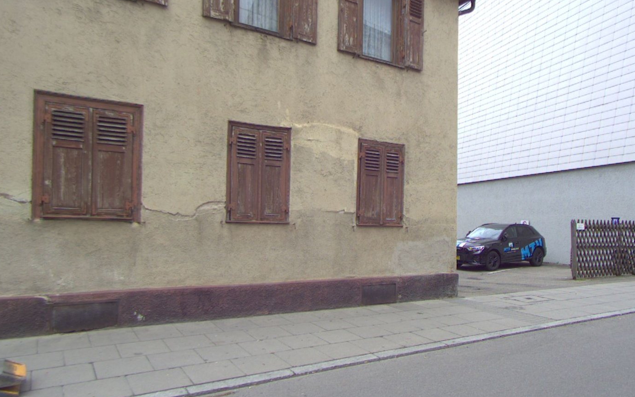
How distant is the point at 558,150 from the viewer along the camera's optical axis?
17830 mm

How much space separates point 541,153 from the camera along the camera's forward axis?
1871 cm

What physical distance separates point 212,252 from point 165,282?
28.5 inches

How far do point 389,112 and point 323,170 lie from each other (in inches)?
68.3

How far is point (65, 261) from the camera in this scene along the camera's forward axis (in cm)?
558

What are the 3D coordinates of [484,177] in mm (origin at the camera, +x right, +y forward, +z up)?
(8270, 22289, 991)

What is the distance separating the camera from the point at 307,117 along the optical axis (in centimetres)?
716

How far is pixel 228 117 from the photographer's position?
6558 millimetres

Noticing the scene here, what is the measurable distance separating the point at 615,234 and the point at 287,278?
1065 cm

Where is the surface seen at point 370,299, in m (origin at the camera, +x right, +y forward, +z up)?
(0.91, 7.64, -1.65)

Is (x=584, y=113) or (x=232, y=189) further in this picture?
(x=584, y=113)

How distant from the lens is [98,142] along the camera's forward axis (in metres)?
5.76

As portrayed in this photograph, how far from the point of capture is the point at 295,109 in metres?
7.09

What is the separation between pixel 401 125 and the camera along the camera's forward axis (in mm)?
8146

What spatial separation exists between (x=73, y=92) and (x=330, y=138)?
362 cm

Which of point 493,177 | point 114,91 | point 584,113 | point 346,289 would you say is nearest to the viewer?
point 114,91

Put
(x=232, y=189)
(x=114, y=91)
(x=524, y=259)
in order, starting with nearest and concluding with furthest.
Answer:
(x=114, y=91)
(x=232, y=189)
(x=524, y=259)

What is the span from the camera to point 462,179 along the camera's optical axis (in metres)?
24.0

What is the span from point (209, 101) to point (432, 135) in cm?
419

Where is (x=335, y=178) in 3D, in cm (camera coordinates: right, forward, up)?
(30, 742, 31)

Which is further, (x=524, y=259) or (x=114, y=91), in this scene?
(x=524, y=259)

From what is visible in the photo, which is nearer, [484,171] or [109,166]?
[109,166]

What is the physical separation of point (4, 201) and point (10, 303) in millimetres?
1123
